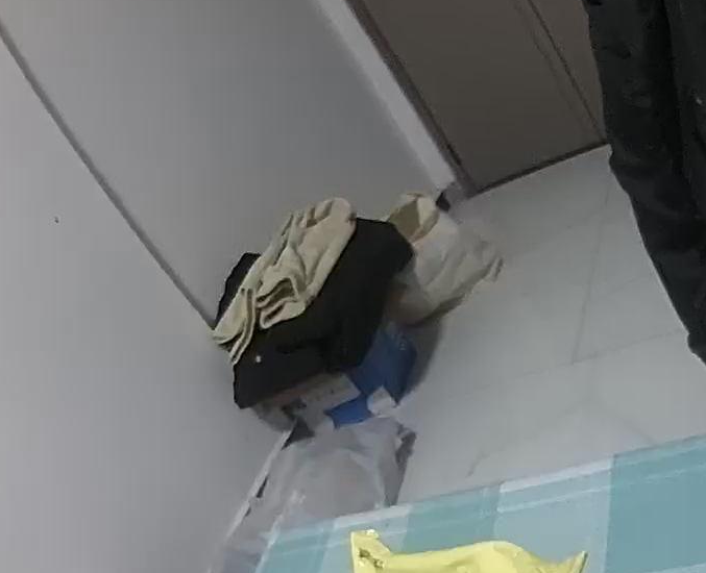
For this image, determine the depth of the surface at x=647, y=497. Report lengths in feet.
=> 1.0
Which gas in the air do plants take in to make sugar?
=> Carbon dioxide
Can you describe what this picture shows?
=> A tilted view of part of a room, with a pile of clothes, a box and bags on the floor against a wall, and a checked surface in the foreground.
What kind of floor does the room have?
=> Pale, tile-like floor
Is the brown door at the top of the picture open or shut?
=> Shut
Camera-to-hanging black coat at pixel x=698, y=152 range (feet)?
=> 1.2
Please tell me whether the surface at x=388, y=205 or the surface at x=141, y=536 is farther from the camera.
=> surface at x=388, y=205
